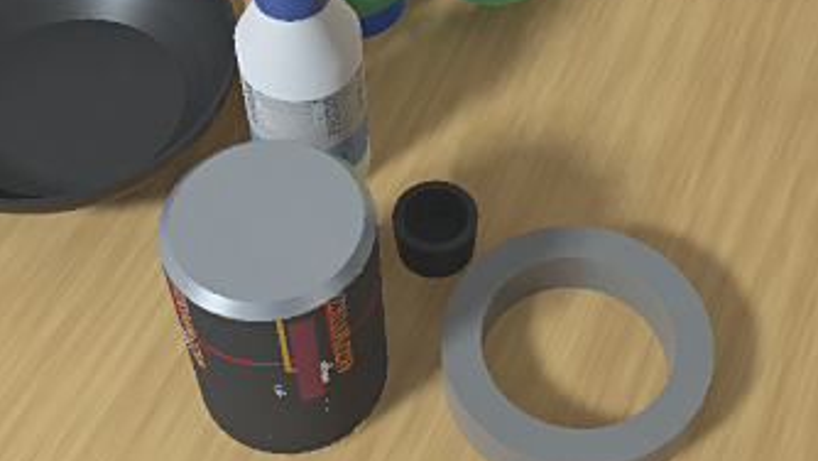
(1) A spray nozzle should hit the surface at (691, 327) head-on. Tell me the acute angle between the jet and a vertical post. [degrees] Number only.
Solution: 0
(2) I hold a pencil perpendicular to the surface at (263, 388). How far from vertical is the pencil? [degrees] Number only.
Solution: 90
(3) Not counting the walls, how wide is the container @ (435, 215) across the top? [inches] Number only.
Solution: 1.1
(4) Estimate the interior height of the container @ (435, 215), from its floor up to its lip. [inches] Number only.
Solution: 0.7
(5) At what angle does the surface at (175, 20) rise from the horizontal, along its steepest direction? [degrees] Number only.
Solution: 42
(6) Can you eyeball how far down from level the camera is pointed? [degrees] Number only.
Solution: 56
